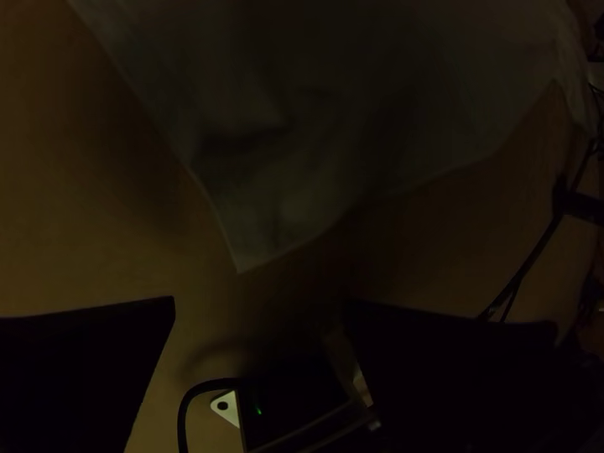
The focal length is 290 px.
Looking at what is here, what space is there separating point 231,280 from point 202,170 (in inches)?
2.30

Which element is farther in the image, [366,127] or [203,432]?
[203,432]

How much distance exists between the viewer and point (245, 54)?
0.396 ft

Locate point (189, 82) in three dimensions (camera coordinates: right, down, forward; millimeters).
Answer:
(-51, -68, 117)

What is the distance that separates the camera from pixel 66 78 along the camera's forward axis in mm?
95

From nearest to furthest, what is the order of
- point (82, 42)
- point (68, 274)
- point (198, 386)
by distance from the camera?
point (82, 42), point (68, 274), point (198, 386)

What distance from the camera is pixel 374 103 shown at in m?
0.145

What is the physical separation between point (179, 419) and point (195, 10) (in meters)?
0.251

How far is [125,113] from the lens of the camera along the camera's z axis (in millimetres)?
111

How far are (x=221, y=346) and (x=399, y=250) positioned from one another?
12.1 centimetres

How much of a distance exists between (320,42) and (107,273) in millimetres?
165

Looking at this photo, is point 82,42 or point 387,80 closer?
point 82,42

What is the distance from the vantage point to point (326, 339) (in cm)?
17.4

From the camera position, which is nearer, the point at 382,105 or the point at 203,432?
the point at 382,105

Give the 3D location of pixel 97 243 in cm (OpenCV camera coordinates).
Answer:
(-10.3, 0.9, 12.1)

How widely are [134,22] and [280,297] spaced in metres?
0.168

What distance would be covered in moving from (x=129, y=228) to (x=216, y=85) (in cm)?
8.2

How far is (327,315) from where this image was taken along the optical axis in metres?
0.169

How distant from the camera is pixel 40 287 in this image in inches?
4.45

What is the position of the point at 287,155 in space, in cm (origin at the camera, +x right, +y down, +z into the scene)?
(-0.7, -3.5, 13.9)

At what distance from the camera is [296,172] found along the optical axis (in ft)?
0.468

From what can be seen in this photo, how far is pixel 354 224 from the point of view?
6.27 inches

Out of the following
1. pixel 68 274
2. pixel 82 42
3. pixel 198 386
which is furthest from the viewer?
pixel 198 386
